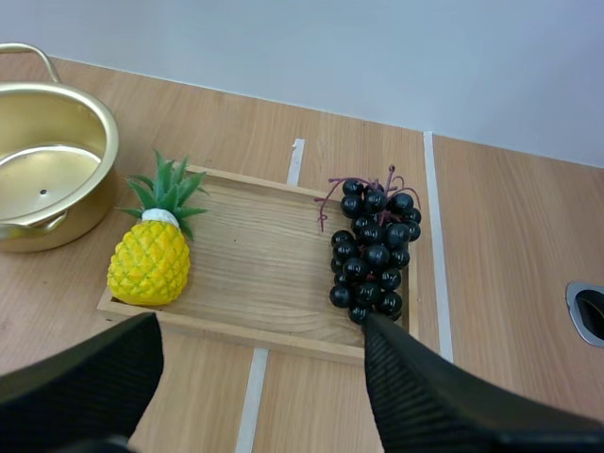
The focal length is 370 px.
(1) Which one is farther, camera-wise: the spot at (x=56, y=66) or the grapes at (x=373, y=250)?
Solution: The spot at (x=56, y=66).
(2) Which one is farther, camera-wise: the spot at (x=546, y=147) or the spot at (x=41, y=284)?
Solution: The spot at (x=546, y=147).
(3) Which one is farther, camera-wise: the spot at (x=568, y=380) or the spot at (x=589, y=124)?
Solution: The spot at (x=589, y=124).
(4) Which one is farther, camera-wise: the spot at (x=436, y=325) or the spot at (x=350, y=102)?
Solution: The spot at (x=350, y=102).
